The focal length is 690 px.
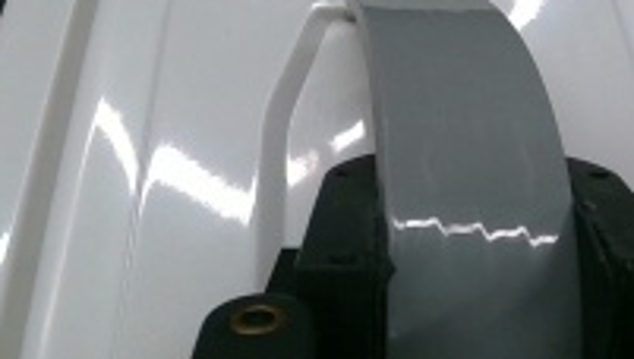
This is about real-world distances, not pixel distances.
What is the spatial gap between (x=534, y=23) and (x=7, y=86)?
11.1 cm

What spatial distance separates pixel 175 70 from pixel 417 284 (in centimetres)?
9.5

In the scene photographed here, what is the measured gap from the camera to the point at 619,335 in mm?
72

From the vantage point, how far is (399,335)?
8.0 cm

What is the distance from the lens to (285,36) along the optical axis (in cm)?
16.0

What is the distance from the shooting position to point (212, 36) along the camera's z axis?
0.162m

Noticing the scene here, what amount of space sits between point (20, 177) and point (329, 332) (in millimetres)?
77

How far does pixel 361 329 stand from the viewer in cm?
7.6

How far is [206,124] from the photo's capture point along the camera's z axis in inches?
5.87

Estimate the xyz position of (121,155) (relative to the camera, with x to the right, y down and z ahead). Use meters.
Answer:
(-0.039, -0.005, 0.145)

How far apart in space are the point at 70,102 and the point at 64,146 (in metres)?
0.010

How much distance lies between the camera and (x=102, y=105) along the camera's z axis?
0.500 feet

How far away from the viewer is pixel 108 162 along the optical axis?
0.472 ft

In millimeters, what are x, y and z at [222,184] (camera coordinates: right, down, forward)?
(-18, 1, 139)

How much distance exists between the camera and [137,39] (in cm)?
16.3

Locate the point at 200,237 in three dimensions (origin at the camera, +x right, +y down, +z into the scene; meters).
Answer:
(-0.021, 0.011, 0.129)
